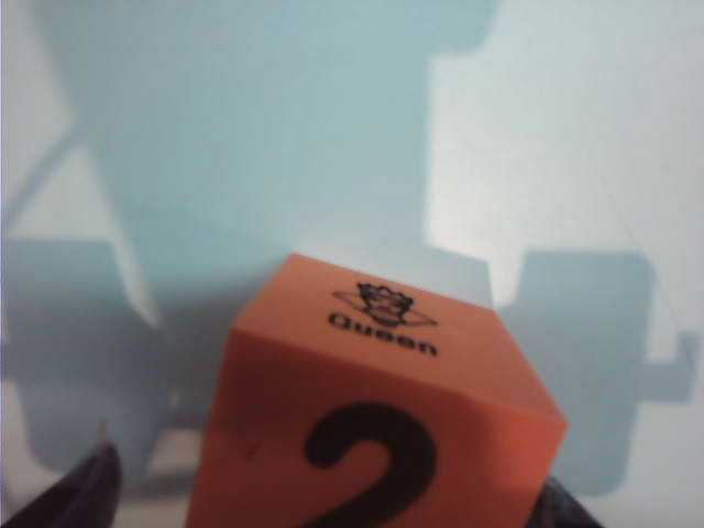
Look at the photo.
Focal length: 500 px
[request] What distance is pixel (444, 484) from the camera at in mm? No need to be exact.
[reply] About 75 mm.
[request] How far off is pixel (587, 270) from whoever took this picture in mm? No need to be exact.
[reply] About 119 mm.
[request] is pixel (688, 317) closer than 300 mm to the camera
[reply] Yes.
